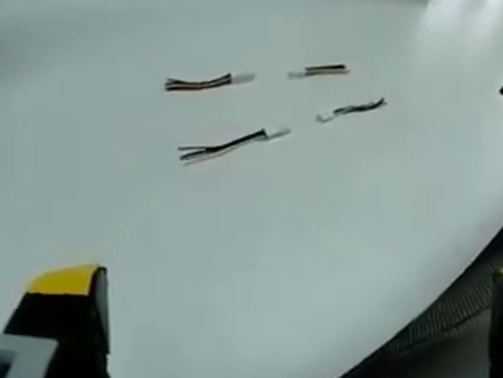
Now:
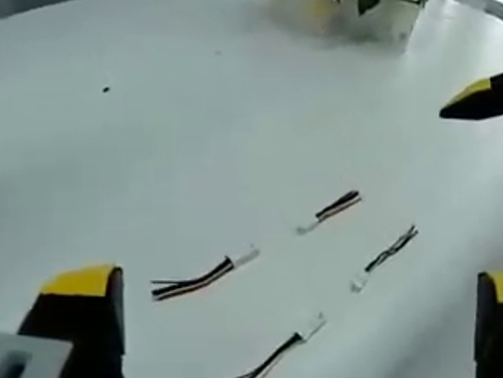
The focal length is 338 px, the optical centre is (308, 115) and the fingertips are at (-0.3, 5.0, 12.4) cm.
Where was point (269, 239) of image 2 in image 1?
[265, 73]
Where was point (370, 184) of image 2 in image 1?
[360, 67]
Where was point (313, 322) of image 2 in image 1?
[278, 128]
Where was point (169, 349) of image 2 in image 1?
[162, 121]
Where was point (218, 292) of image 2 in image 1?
[214, 94]
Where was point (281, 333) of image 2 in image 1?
[251, 129]
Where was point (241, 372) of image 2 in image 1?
[210, 144]
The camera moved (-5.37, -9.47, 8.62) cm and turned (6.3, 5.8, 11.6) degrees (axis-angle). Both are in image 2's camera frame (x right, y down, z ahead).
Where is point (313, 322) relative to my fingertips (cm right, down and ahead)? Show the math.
Match in image 1: (278, 128)
Lens distortion: too large to triangulate
Estimated depth ~ 21.0 cm
Right of the camera ~ 0.3 cm
Down from the camera ~ 14.9 cm
From the fingertips = (right, down, depth) - fingertips = (0.3, 14.9, 21.0) - (-0.3, 5.0, 12.4) = (0.6, 9.9, 8.6) cm
Between the fingers? no
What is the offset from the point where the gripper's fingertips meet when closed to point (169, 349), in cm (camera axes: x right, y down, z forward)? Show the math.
Match in image 1: (162, 121)
Lens distortion: too large to triangulate
Estimated depth ~ 17.0 cm
Right of the camera ~ -9.3 cm
Down from the camera ~ 15.6 cm
From the fingertips = (right, down, depth) - fingertips = (-9.3, 15.6, 17.0) - (-0.3, 5.0, 12.4) = (-9.0, 10.6, 4.6) cm
Between the fingers? no
